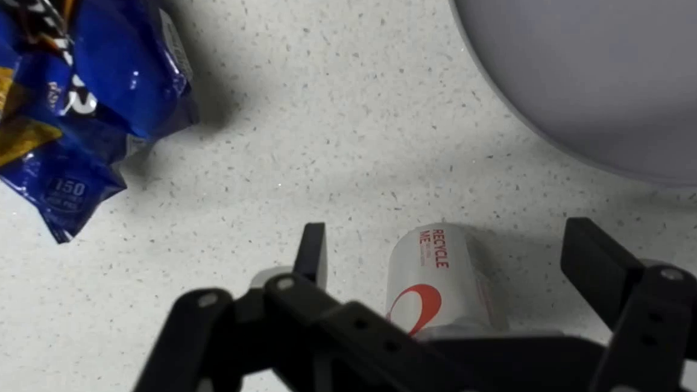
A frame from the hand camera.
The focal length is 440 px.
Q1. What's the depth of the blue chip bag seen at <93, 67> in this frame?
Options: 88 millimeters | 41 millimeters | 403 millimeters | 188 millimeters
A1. 188 millimeters

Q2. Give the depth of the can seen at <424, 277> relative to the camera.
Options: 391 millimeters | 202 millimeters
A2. 202 millimeters

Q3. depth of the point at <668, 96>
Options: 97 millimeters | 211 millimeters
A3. 211 millimeters

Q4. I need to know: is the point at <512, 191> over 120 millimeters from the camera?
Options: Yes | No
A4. Yes

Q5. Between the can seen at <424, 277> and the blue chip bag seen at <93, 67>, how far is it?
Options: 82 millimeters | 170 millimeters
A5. 170 millimeters

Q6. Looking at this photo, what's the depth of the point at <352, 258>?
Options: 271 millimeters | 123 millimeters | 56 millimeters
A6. 271 millimeters

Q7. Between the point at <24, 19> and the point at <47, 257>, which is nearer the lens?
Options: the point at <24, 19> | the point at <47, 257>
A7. the point at <24, 19>

